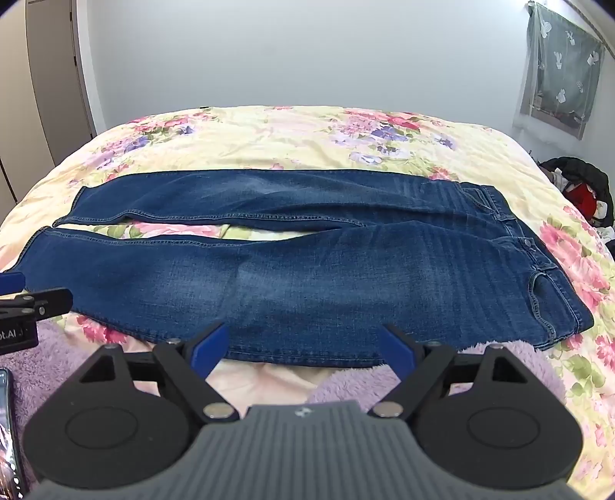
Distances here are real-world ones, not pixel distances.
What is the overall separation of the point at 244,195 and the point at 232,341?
0.296 m

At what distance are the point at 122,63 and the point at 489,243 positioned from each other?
2.951m

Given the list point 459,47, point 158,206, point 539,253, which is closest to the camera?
point 539,253

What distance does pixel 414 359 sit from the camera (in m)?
0.087

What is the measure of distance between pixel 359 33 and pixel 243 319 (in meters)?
2.020

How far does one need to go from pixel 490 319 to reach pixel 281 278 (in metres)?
0.276

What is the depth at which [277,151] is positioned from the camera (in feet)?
2.209

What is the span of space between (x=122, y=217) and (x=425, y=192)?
1.942ft

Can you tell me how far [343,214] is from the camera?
45.8cm

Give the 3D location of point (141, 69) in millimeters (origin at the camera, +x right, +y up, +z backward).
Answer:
(-1414, 1645, -1818)

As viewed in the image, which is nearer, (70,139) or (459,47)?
(459,47)

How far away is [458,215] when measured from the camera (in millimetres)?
445

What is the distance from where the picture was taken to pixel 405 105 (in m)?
1.775

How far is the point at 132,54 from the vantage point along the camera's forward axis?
1717 mm

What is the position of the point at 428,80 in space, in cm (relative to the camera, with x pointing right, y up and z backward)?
(87.9, 125.2, -161.2)

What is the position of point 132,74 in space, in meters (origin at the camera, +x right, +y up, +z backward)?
(-1.529, 1.648, -1.846)

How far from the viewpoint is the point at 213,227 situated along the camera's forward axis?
0.467m

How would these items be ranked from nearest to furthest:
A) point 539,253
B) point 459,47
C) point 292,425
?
point 292,425
point 539,253
point 459,47

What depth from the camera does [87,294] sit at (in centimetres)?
34.1

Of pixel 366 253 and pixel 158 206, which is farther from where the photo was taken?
pixel 158 206

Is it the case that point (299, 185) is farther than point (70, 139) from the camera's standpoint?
No

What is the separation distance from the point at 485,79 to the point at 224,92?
199.0cm

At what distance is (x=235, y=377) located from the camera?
0.936ft
